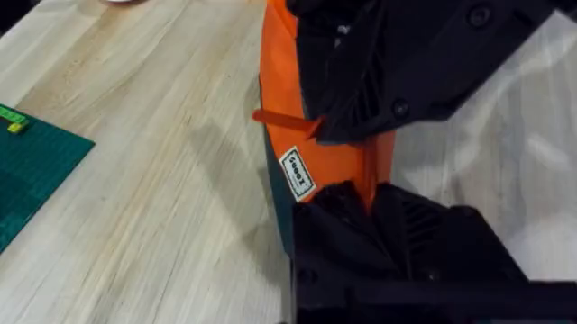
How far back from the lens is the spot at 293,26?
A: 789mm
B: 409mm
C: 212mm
C: 212mm
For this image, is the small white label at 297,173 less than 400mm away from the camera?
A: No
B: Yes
B: Yes
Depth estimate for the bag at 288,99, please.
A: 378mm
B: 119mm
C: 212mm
C: 212mm
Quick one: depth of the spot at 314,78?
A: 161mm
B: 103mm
A: 161mm
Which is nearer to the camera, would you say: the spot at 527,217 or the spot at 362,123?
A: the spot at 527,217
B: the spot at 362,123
B: the spot at 362,123
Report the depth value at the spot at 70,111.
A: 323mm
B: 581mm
A: 323mm
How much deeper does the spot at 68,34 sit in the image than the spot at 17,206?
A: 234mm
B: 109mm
B: 109mm
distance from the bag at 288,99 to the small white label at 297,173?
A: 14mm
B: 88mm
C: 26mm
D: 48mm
D: 48mm
